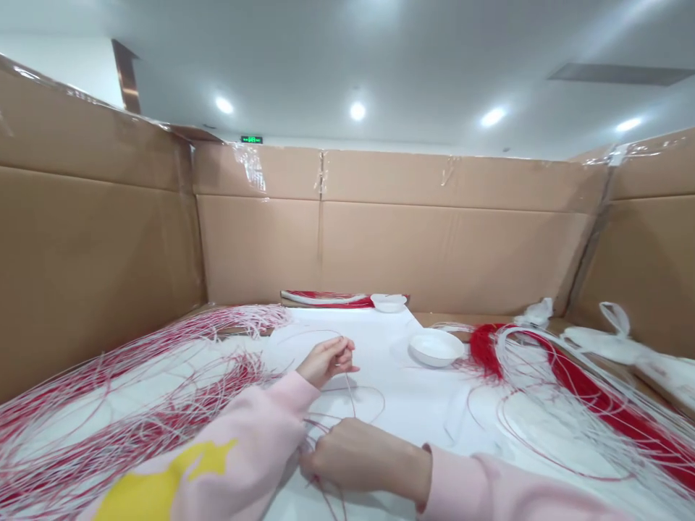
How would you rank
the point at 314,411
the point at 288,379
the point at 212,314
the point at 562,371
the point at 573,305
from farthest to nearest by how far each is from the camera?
the point at 573,305 → the point at 212,314 → the point at 562,371 → the point at 314,411 → the point at 288,379

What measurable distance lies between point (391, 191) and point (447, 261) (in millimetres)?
331

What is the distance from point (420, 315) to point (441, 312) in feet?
0.271

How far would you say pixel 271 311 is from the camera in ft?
2.137

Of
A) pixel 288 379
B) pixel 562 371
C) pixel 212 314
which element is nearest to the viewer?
pixel 288 379

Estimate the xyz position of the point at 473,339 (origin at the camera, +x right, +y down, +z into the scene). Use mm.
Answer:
(320, 266, 560)

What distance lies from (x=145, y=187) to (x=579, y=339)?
46.36 inches

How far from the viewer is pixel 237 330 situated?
0.589 metres

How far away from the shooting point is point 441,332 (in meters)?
0.529

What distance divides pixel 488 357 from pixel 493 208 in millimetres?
517

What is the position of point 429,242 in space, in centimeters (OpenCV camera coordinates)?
(24.8, -7.3, 67.4)

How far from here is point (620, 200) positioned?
579 mm

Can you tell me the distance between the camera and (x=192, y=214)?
65.6 centimetres

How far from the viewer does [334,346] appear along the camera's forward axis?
0.354 m

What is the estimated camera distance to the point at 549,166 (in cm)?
59.7

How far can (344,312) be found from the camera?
0.723 meters

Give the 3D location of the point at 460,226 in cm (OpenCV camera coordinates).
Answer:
(33.2, -13.3, 65.1)

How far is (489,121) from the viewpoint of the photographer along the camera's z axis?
137.30 inches

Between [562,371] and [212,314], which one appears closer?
[562,371]

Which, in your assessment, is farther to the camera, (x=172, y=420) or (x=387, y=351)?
(x=387, y=351)

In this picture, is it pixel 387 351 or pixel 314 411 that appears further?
pixel 387 351

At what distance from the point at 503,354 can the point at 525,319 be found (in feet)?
0.812

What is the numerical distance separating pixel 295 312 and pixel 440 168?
69.0 cm
